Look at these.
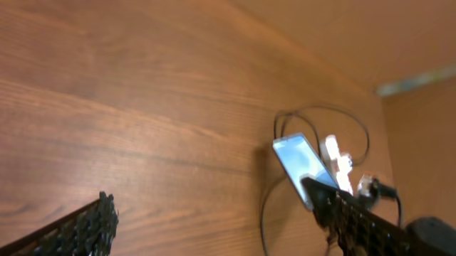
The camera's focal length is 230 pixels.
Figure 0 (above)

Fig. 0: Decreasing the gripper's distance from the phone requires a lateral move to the right.
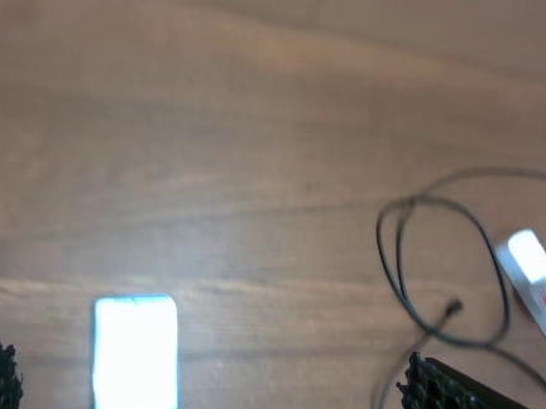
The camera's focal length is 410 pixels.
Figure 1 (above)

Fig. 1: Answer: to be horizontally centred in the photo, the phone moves right.
